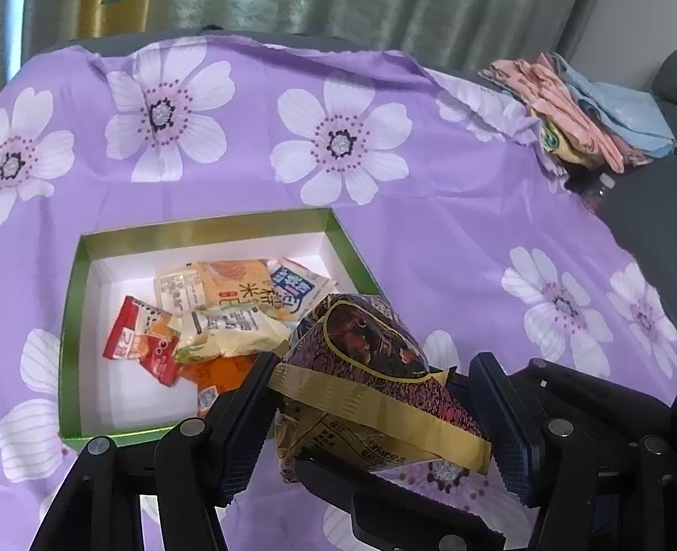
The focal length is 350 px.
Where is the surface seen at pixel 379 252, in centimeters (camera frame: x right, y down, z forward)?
(5.0, -2.8, 43.1)

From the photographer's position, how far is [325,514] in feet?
0.709

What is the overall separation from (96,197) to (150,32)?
0.319 meters

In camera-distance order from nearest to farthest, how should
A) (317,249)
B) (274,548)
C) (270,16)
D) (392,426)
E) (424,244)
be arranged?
(392,426)
(274,548)
(317,249)
(424,244)
(270,16)

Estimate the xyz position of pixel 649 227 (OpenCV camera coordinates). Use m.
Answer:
(0.660, -0.101, 0.523)

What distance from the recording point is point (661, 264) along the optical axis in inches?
19.67

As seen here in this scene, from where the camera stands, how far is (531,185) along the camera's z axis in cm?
64.1

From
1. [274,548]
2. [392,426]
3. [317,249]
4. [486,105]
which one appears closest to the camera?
[392,426]

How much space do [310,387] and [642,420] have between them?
0.411ft

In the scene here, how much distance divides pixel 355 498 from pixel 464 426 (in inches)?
1.36

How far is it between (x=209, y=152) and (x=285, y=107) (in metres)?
0.137

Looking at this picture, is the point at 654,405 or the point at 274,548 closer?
the point at 654,405

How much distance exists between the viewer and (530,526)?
0.694 ft

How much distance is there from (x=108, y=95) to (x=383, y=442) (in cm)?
56.0

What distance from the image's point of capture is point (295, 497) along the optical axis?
0.223 meters

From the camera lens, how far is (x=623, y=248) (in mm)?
565

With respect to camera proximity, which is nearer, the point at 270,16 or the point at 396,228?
the point at 396,228

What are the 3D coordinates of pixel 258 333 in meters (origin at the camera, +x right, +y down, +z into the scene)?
(-0.056, 0.040, 0.236)

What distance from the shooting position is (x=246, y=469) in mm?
79

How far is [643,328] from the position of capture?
478 mm

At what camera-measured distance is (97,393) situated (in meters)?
0.235

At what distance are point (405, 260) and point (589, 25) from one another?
4.497ft

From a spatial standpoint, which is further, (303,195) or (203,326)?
(303,195)
